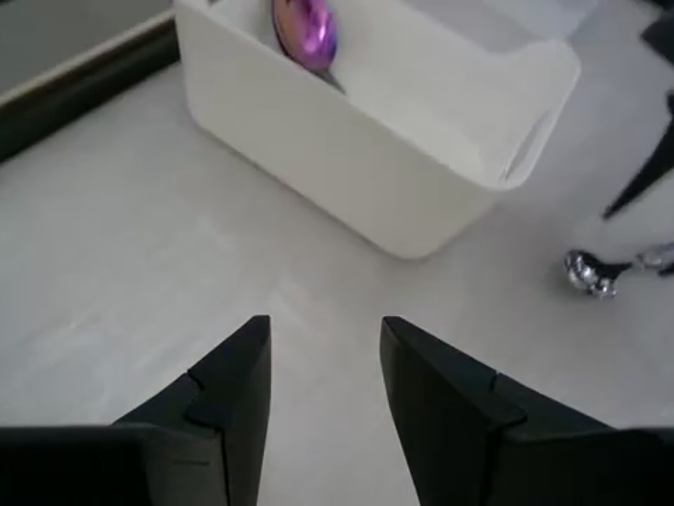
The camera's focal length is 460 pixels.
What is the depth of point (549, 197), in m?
0.313
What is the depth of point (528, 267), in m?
0.280
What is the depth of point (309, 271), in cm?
25.5
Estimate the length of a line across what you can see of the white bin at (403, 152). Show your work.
Actual size ~ 18.3 cm
Edge pixels: (185, 74), (536, 163)
Size in pixels = sqrt((536 - 185)**2 + (163 - 74)**2) = 362 px
